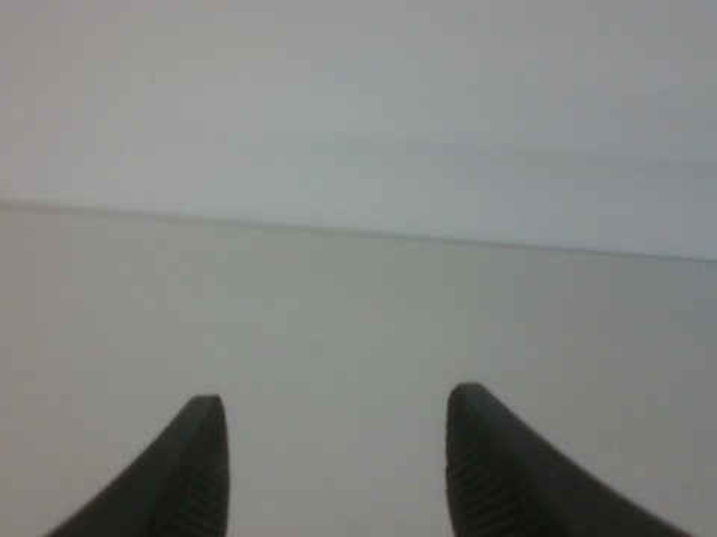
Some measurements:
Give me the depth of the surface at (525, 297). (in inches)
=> 24.2 inches.
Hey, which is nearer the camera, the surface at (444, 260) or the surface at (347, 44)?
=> The surface at (347, 44).
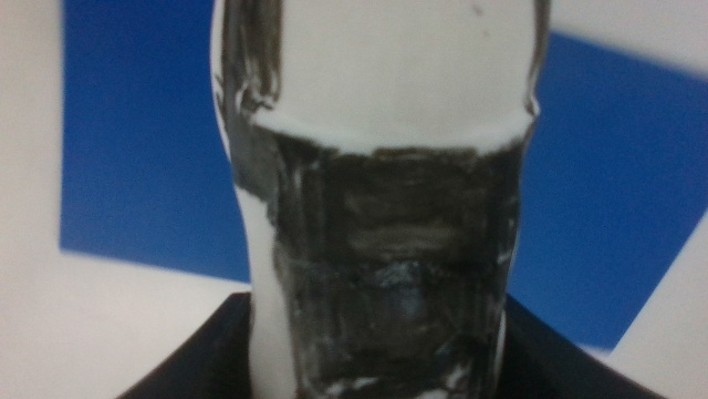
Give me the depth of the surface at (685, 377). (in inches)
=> 9.3 inches.
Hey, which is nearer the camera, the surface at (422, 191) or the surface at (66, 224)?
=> The surface at (422, 191).
